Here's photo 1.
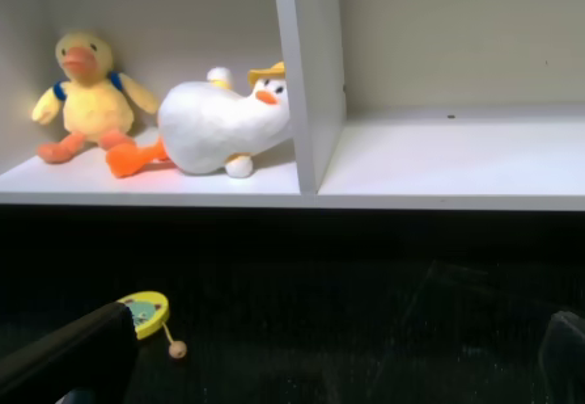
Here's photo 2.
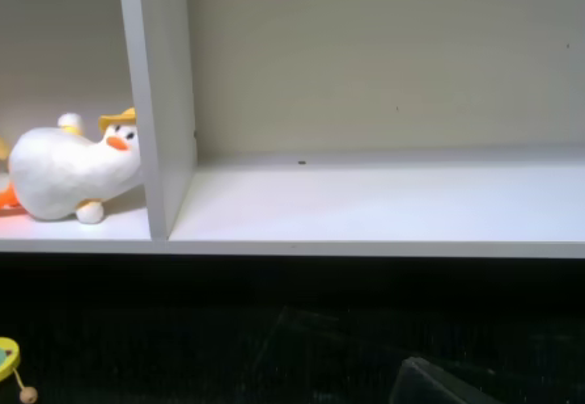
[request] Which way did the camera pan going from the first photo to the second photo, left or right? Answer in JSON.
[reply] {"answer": "right"}
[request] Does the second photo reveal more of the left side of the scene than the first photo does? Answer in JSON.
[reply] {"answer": "no"}
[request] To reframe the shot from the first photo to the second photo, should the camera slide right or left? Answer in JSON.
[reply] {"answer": "right"}
